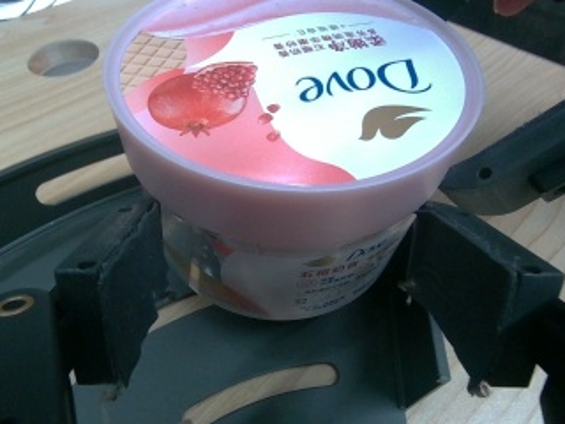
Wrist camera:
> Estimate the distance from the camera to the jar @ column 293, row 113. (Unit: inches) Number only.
3.2
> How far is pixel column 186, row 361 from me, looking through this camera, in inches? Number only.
5.5
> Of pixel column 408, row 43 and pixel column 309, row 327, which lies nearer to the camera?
pixel column 408, row 43
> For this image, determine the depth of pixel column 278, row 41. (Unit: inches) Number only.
3.8
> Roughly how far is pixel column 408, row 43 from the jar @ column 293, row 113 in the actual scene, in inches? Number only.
1.6
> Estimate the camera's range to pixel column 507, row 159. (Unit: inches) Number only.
3.8
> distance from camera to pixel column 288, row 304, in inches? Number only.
4.1
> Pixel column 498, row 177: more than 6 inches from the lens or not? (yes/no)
no
